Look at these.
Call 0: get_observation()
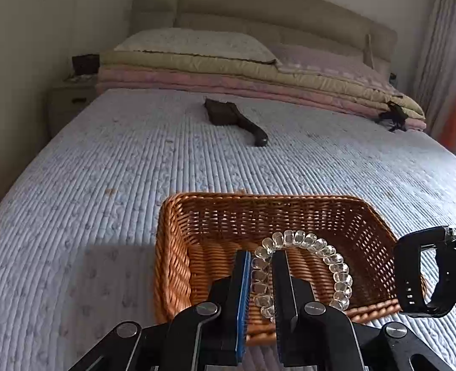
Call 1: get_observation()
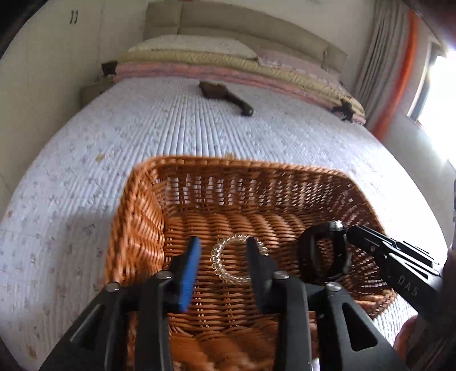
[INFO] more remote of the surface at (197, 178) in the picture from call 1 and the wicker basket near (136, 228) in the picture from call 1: the surface at (197, 178) in the picture from call 1
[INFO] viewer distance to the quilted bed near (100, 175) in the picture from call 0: 43.2 cm
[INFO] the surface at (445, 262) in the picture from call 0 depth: 11.7 cm
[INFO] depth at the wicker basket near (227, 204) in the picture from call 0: 32.3 cm
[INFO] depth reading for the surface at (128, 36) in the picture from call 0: 138.0 cm
